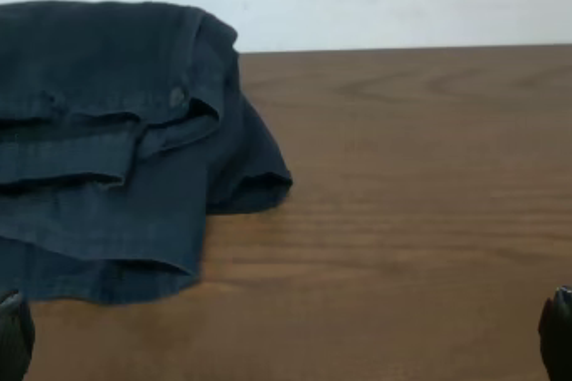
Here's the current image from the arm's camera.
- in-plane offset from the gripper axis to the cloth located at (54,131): Left 15.8 cm / down 9.2 cm
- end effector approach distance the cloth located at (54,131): 25.4 cm
